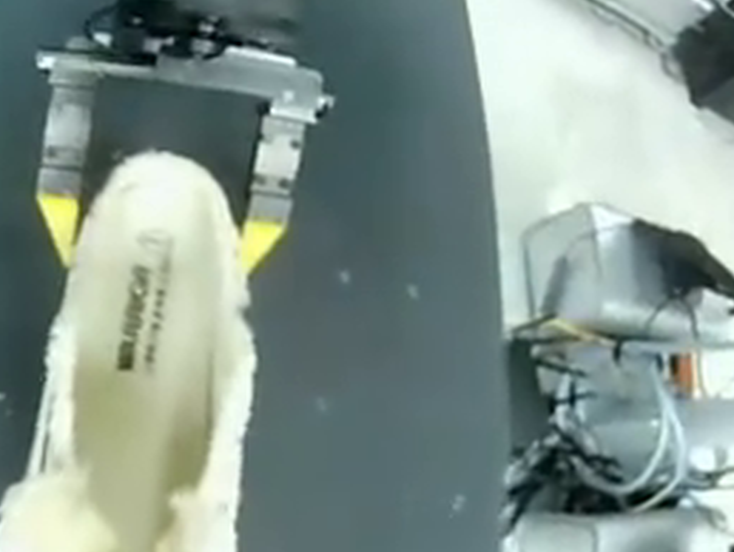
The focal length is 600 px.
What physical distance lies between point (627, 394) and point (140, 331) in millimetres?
967

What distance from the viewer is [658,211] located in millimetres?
1691

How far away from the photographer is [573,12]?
5.969 ft

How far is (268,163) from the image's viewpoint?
0.28 meters

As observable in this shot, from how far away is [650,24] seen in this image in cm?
180.2

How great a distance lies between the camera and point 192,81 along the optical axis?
0.822 ft

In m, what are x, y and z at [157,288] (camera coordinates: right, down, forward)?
(-0.100, 0.005, 0.279)

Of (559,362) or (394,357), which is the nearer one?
(394,357)

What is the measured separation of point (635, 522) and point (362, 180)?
889 mm

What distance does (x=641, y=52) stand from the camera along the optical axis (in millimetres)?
1950

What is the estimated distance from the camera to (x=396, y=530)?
31.8 cm

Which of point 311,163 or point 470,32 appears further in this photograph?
point 470,32

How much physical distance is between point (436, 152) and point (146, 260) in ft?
0.70

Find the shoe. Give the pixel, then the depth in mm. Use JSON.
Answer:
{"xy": [143, 411], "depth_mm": 264}

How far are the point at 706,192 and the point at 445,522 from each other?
1997mm

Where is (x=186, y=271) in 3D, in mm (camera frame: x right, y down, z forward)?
(-86, -3, 282)

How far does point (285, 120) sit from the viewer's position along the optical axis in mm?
277

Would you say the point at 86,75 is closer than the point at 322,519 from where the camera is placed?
Yes
